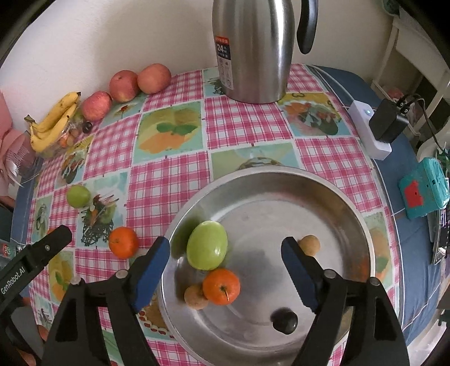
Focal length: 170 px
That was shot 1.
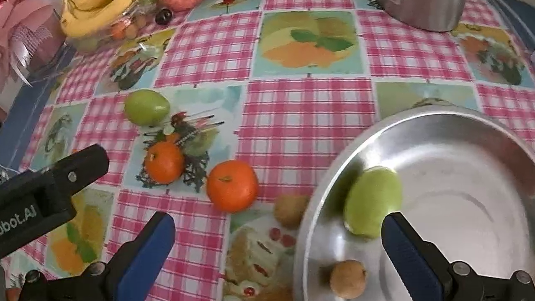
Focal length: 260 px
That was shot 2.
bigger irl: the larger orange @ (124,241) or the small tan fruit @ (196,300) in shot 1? The larger orange.
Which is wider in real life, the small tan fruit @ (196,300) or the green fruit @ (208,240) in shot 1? The green fruit.
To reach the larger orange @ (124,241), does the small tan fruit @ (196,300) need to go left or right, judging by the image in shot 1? Left.
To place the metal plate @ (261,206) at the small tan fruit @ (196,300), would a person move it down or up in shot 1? Down.
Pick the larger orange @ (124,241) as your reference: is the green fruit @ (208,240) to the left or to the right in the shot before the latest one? Right.
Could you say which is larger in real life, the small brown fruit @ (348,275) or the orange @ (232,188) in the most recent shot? The orange.
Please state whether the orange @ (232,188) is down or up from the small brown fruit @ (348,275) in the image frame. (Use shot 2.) Up.
